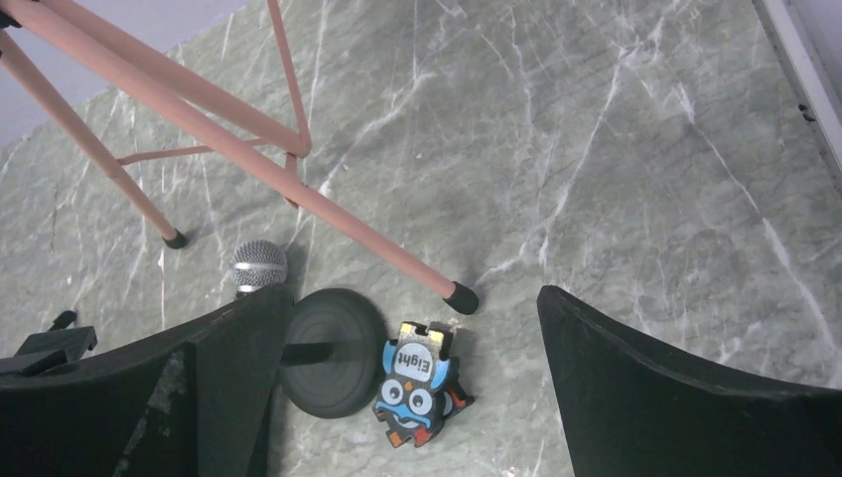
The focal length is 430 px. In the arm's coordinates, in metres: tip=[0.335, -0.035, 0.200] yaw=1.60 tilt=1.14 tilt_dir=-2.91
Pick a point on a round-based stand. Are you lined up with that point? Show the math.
Round-based stand: at (335, 340)
Spot straight below the gripper: (528, 313)
Gap right in the picture ≈ -0.159 m
Gap up in the picture ≈ -0.019 m
Picture right, in the arm's axes = (cos(yaw), sin(yaw)) = (cos(1.60), sin(1.60)) = (-0.029, 1.000)
Picture up, in the arm's axes = (-sin(yaw), cos(yaw)) = (-1.000, -0.029)
Move = gap right × picture right + gap up × picture up = -0.159 × (-0.029, 1.000) + (-0.019) × (-1.000, -0.029) = (0.024, -0.158) m
Target = tip + move = (0.335, -0.035) + (0.024, -0.158) = (0.359, -0.193) m
Distance to move = √(0.024² + (-0.158)²) = 0.160 m
Lined up (within 0.02 m)? 0.160 ≥ 0.02, so no
